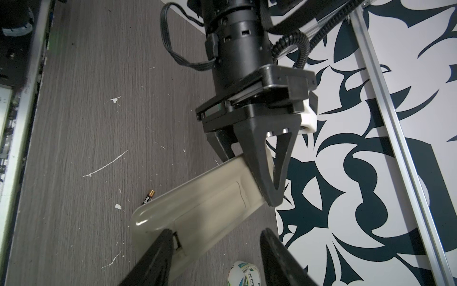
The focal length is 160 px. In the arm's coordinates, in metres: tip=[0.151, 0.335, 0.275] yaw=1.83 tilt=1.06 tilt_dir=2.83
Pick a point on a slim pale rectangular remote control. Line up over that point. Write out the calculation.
Slim pale rectangular remote control: pixel (198, 210)
Spot straight below the gripper: (199, 233)
Offset right in the image ≈ -0.002 m
Offset up in the image ≈ 0.014 m
Image right, in the arm's axes = (cos(yaw), sin(yaw)) = (cos(1.83), sin(1.83)) = (-0.256, 0.967)
Image up, in the arm's axes = (-sin(yaw), cos(yaw)) = (-0.967, -0.256)
Move = offset right × image right + offset up × image up = -0.002 × (-0.256, 0.967) + 0.014 × (-0.967, -0.256) = (-0.013, -0.006) m
Goal = tip + move = (0.151, 0.335) + (-0.013, -0.006) = (0.138, 0.329) m
Length of the move = √((-0.013)² + (-0.006)²) = 0.014 m
Already lined up (within 0.02 m)? 0.014 < 0.02, so yes
